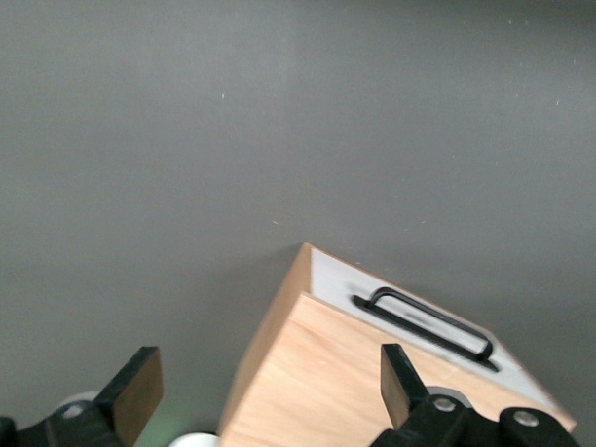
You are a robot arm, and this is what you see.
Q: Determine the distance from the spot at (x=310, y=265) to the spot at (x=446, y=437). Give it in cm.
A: 41.0
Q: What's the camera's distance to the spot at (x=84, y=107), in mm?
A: 567
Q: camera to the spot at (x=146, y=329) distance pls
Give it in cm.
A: 64.9
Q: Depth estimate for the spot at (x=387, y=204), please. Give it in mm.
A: 585
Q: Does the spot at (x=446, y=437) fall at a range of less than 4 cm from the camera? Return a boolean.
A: false
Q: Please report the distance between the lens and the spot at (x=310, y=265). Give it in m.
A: 0.500
